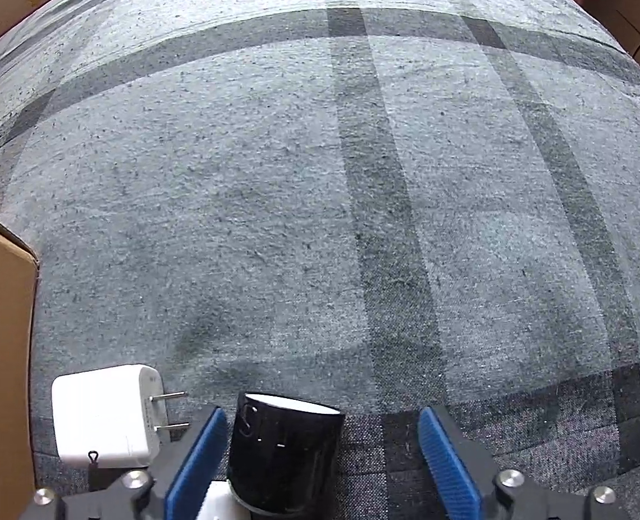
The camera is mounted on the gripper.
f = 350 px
What depth does the camera see the point at (436, 227) at? Reply in plain English.
The range from the camera to the point at (436, 227) is 14.8 cm.
Between the black cylindrical jar at (284, 460) and the grey plaid bedsheet at (387, 181), which is further from where the shot was taken? Reply in plain English.
Of the pair the grey plaid bedsheet at (387, 181) and the black cylindrical jar at (284, 460), the one farther out is the grey plaid bedsheet.
Estimate how far from the lens the point at (85, 379) is. Reply in plain English.
Relative to the camera, the point at (85, 379) sits at a depth of 11.4 cm.
Distance from the black cylindrical jar at (284, 460) to the grey plaid bedsheet at (387, 181)? Reply in plain English.
The distance of the grey plaid bedsheet at (387, 181) from the black cylindrical jar at (284, 460) is about 12.7 cm.
Need depth of the point at (411, 407) from the camera. Reply in plain English.
From the look of it, the point at (411, 407) is 11.9 cm from the camera.
As seen in the photo, which lies farther from the camera: the point at (562, 83) or the point at (68, 281)? Reply in plain English.
Of the pair the point at (562, 83) and the point at (68, 281), the one farther out is the point at (562, 83).
camera to the point at (415, 350) distance pls
Reply in plain English.
Relative to the camera, the point at (415, 350) sits at a depth of 12.7 cm.
How far away does the point at (323, 257) sit from the point where this was shot? Reply in plain English.
Looking through the camera, the point at (323, 257) is about 14.7 cm away.
